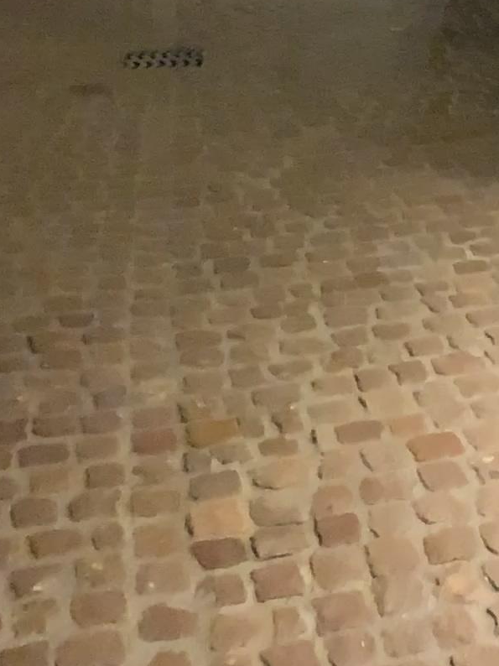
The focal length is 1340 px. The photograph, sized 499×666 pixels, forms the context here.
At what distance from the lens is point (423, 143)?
4480 mm

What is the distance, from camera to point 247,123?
4823 millimetres

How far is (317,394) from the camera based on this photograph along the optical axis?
2936 millimetres

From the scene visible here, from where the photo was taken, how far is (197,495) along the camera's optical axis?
8.56 feet

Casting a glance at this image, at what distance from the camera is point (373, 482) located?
2.60 m

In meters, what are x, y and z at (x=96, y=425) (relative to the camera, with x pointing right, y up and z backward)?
(-0.32, -0.19, -2.87)

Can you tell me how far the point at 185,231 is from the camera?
3897 millimetres

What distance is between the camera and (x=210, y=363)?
311cm

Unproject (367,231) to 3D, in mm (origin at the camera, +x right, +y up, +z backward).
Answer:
(337, 290, -3793)

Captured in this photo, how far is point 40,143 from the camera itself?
15.5 ft

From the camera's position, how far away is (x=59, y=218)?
4038 millimetres
